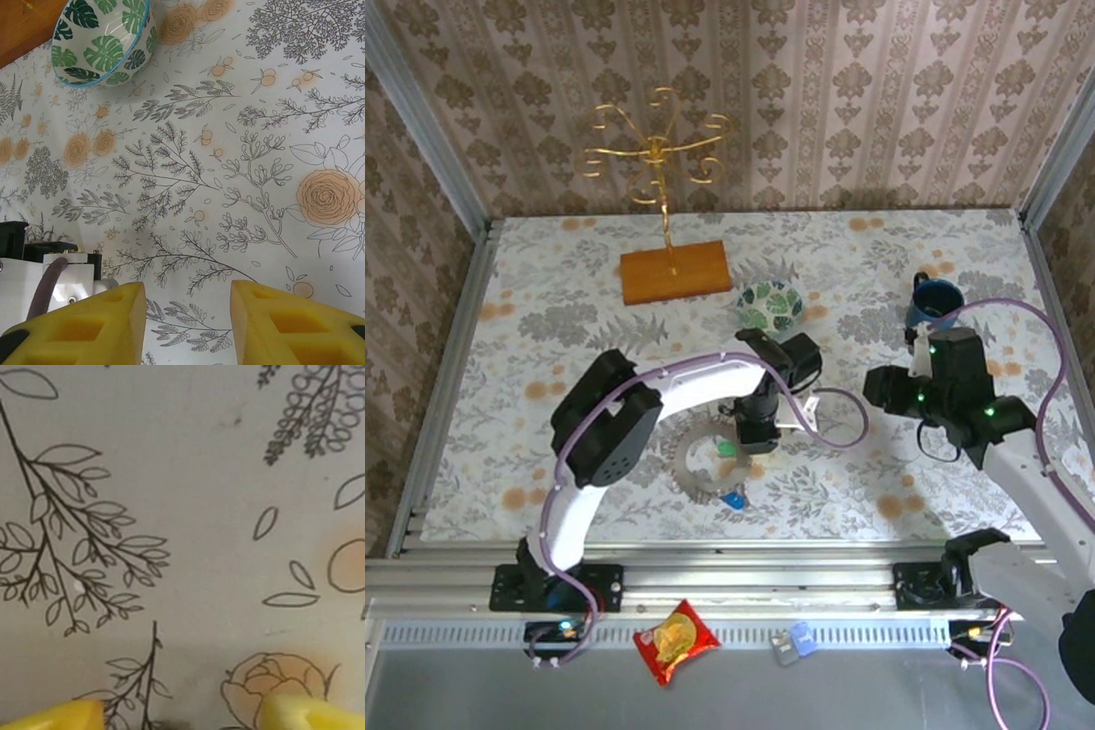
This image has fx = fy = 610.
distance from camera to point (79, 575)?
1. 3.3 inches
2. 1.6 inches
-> 1. 3.3 inches
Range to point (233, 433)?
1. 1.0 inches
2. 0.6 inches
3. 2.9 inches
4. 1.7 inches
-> 3. 2.9 inches
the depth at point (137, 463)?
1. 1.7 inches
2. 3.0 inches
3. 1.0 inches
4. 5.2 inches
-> 2. 3.0 inches
